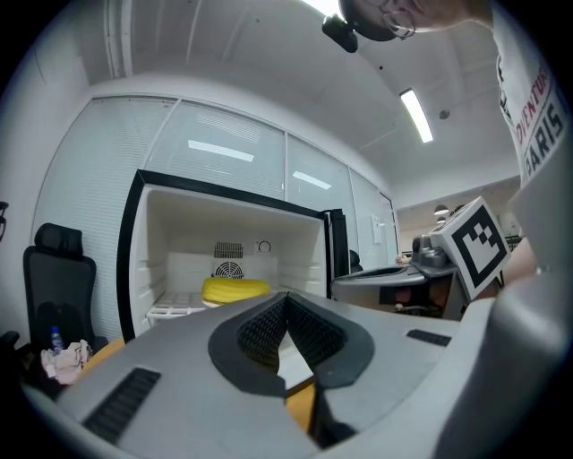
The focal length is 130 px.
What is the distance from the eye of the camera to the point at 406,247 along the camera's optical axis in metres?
2.976

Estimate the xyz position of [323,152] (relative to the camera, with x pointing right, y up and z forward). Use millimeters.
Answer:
(492, 992, 1626)

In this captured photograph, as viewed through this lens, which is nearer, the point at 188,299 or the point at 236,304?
the point at 236,304

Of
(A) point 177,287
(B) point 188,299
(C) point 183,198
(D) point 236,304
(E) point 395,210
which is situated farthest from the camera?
(E) point 395,210

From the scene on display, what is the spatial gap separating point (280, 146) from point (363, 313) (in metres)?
1.457

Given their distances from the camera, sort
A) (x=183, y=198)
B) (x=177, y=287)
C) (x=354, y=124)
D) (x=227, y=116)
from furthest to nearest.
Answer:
(x=354, y=124)
(x=227, y=116)
(x=177, y=287)
(x=183, y=198)

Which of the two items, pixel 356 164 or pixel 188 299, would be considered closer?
pixel 188 299

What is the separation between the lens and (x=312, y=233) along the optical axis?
353 millimetres

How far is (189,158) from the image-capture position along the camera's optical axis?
0.770 meters

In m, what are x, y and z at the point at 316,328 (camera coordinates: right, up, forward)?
(0.018, -0.061, 0.070)

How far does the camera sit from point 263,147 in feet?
3.690

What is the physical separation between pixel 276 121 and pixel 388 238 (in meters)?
2.846

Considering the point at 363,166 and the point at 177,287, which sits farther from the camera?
the point at 363,166

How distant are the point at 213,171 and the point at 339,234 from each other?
36.96 inches

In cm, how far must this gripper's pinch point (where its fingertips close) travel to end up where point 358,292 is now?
6.5

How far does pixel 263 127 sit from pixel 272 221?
1.332 metres

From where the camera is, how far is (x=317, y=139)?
5.284 feet

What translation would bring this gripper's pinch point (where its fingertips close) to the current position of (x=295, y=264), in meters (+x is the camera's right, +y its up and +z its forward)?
(0.020, -0.056, 0.279)

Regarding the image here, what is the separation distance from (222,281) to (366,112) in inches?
112.18

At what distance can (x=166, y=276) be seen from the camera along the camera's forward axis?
26.6 cm

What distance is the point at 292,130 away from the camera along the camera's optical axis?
137.7cm

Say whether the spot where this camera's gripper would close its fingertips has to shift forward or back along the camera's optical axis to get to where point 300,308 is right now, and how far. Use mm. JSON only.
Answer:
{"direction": "back", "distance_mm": 24}

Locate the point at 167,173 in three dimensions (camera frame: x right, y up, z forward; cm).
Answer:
(-77.5, 35.5, 68.1)

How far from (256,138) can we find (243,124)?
19.9 cm

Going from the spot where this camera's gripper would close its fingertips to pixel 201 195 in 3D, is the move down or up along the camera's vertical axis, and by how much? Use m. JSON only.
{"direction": "up", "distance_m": 0.102}

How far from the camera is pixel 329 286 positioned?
1.017 feet

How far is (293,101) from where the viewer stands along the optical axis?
151.0 centimetres
